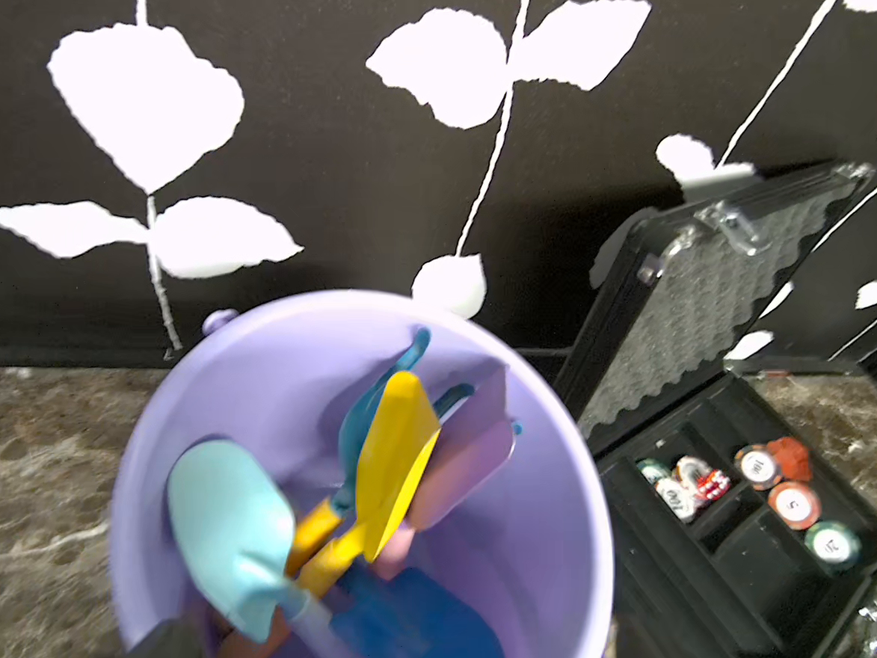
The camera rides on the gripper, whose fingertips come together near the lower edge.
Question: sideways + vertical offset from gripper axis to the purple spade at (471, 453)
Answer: right: 3.0 cm, down: 5.5 cm

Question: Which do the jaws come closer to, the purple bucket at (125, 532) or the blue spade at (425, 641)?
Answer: the purple bucket

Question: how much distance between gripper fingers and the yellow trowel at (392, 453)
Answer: 16.1 cm

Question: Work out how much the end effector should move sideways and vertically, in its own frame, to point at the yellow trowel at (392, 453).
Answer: left: 0.7 cm, down: 7.0 cm

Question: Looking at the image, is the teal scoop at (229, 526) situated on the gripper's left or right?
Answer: left

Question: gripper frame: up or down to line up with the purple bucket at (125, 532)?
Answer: down

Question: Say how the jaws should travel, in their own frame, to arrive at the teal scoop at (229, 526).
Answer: left: 8.2 cm, down: 8.4 cm, forward: 11.2 cm

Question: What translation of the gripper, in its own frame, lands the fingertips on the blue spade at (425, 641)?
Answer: right: 0.9 cm, down: 13.7 cm, forward: 9.6 cm

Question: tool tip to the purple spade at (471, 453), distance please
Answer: 14.1 cm

